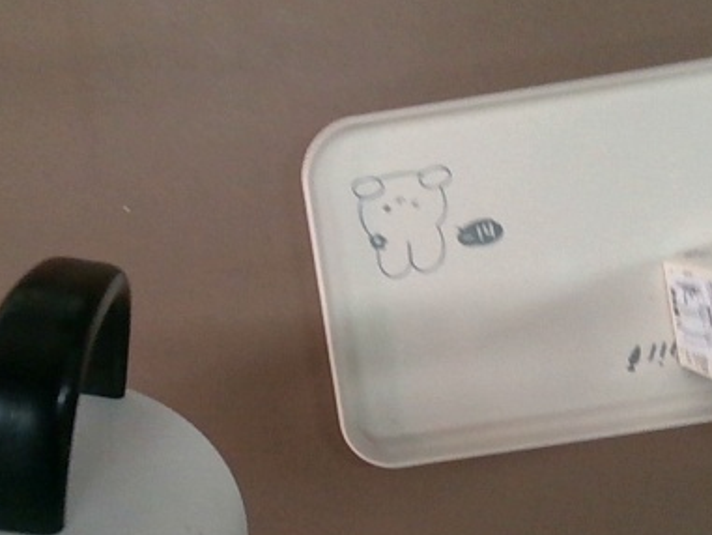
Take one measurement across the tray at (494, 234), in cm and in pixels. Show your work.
Actual span: about 22.2 cm
Edges: (553, 86), (608, 434)
Apparent span = sqrt((608 - 553)^2 + (434 - 86)^2) = 352 px
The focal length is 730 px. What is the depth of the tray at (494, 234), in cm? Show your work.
Distance from the camera = focal length * actual span / apparent span = 730 * 22.2 / 352 = 46.0 cm
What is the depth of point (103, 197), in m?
0.445
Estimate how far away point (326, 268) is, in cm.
45.0
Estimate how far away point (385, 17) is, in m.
0.421
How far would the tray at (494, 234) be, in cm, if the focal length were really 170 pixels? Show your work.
Distance from the camera = focal length * actual span / apparent span = 170 * 22.2 / 352 = 10.7 cm
